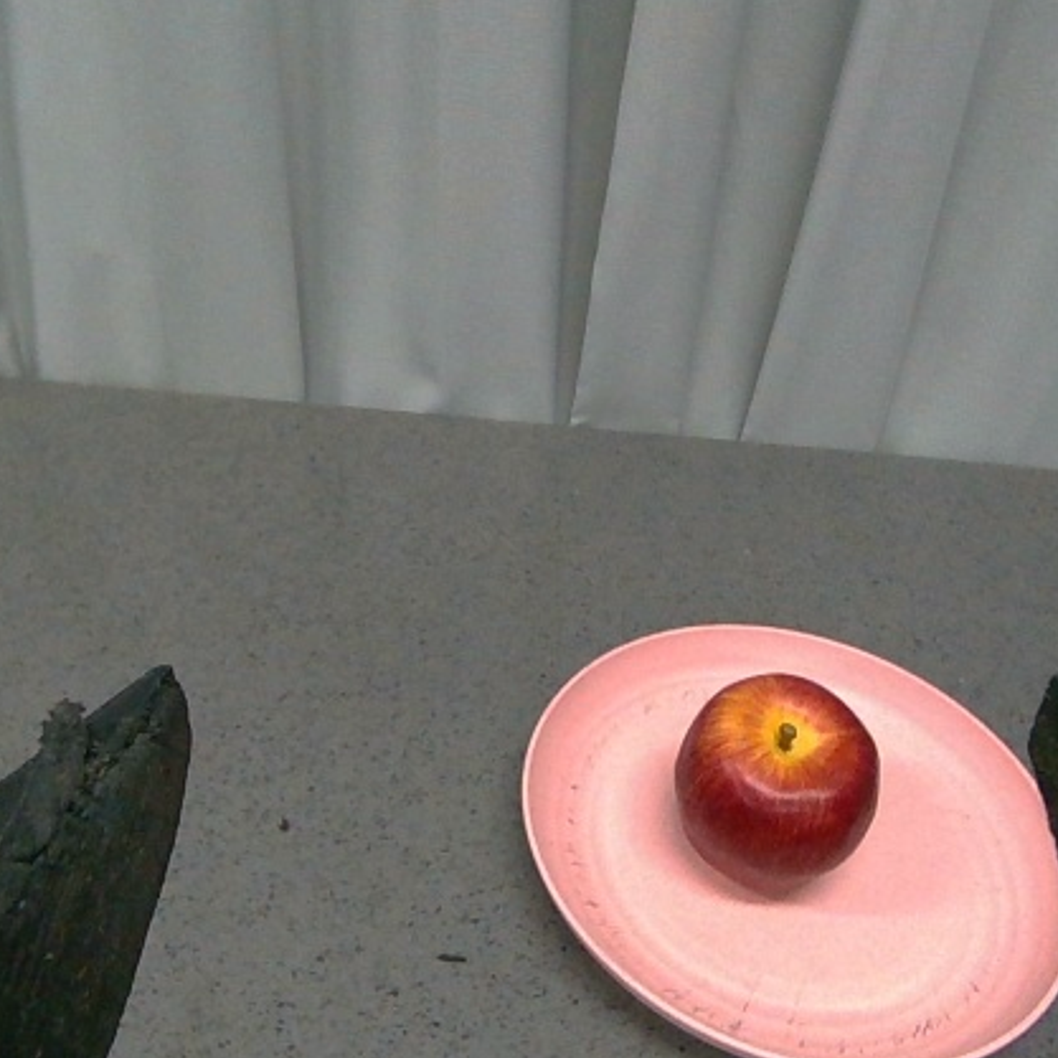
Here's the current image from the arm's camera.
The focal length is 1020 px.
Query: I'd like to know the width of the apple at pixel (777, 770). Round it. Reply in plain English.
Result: The width across the apple at pixel (777, 770) works out to 8 centimeters.
